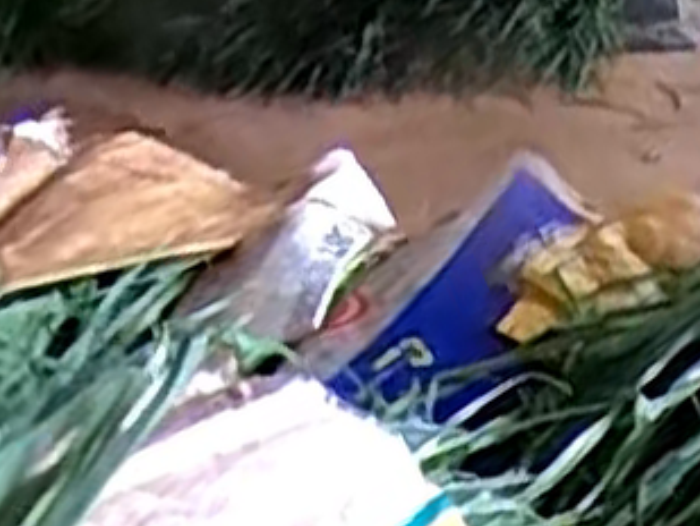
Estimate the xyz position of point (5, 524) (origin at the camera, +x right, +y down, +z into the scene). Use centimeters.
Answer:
(-15.2, 11.6, 69.3)

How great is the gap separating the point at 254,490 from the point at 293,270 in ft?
1.721

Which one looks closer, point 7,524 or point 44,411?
point 7,524

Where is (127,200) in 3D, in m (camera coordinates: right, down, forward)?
(-0.209, -0.059, 1.457)

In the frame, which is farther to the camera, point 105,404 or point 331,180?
point 331,180

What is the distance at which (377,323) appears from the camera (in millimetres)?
1258

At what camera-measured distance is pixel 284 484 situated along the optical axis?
77.3cm

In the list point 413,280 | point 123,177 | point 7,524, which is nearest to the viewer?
point 7,524

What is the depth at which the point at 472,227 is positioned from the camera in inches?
53.87

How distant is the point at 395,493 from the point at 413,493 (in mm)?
20

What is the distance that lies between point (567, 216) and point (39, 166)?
20.51 inches

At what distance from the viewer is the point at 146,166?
5.082ft

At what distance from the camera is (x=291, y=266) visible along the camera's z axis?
4.241 feet

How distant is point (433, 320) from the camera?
1.260m

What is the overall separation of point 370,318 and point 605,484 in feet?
0.974

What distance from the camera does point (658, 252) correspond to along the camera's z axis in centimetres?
136.3

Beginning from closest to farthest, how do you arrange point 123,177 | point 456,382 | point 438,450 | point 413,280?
point 438,450 → point 456,382 → point 413,280 → point 123,177

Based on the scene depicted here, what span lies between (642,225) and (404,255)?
0.218m

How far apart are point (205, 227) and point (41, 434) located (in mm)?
640

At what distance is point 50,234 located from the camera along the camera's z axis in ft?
4.516

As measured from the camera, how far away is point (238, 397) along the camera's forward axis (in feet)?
2.712

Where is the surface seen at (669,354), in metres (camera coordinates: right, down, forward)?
(0.234, 0.067, 1.104)

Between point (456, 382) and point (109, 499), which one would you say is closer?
point (109, 499)
